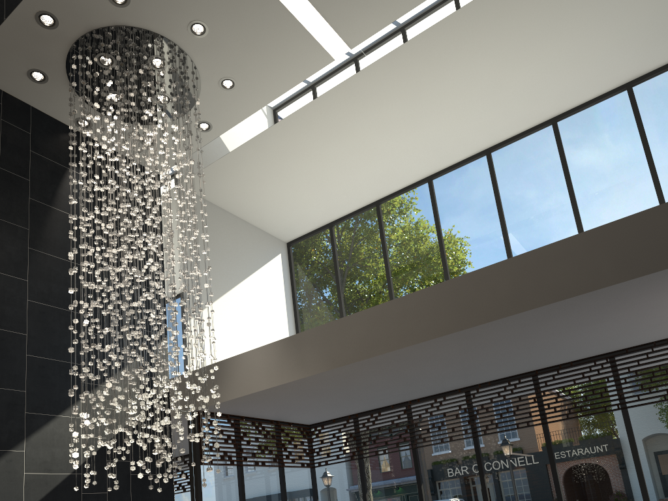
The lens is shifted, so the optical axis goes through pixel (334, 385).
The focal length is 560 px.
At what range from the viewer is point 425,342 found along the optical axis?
17.0ft

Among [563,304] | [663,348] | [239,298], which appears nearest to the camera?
[563,304]

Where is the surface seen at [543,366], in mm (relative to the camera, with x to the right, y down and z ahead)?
(2469, -228, 6621)

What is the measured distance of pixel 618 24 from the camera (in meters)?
5.82

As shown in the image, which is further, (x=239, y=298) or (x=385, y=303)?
(x=239, y=298)

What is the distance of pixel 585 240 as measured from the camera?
4.46 meters

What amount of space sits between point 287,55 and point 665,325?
465 centimetres

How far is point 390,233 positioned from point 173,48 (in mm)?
3851

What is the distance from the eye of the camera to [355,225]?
8695 mm

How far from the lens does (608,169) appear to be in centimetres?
668

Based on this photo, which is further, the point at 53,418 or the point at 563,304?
the point at 53,418

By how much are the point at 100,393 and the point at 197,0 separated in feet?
11.8

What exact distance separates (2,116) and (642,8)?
6535 millimetres

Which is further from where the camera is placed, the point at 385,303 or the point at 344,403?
the point at 344,403

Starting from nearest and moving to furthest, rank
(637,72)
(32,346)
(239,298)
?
(32,346)
(637,72)
(239,298)

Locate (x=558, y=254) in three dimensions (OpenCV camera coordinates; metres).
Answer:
(1.82, -1.07, 4.57)

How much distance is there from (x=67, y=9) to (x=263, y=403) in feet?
14.0

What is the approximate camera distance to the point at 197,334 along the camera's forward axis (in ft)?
16.8

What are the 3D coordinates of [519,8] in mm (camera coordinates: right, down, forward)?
(1812, -3686, 5493)

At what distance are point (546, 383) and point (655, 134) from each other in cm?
308

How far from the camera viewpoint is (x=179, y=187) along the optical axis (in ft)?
17.2

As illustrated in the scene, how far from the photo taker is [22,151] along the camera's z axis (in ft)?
18.9

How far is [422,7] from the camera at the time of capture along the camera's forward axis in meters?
5.36
